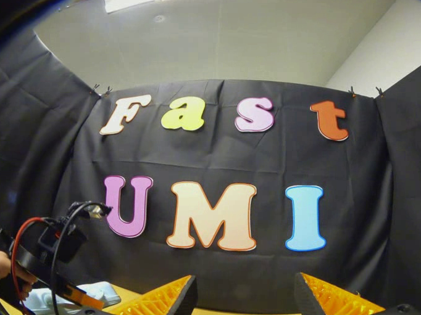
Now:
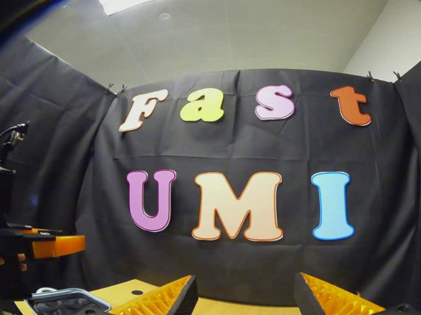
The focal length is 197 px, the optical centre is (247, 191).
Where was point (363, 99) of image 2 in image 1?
[342, 114]
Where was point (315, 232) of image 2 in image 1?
[288, 243]
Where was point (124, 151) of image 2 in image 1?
[103, 155]
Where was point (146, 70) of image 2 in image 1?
[133, 72]
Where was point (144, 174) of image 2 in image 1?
[121, 179]
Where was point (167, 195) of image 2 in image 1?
[143, 201]
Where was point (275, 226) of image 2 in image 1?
[249, 236]
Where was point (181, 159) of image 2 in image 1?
[158, 167]
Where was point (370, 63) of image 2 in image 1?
[353, 78]
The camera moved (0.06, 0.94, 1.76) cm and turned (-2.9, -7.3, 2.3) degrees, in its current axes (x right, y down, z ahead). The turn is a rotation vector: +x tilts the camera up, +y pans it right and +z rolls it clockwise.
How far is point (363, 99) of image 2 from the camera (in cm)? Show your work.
Same point in image 1: (342, 114)
Lens distortion: too large to triangulate
Estimated depth ≈ 83.0 cm
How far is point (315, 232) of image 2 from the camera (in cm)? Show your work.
Same point in image 1: (288, 243)
Lens distortion: too large to triangulate
Estimated depth ≈ 75.1 cm
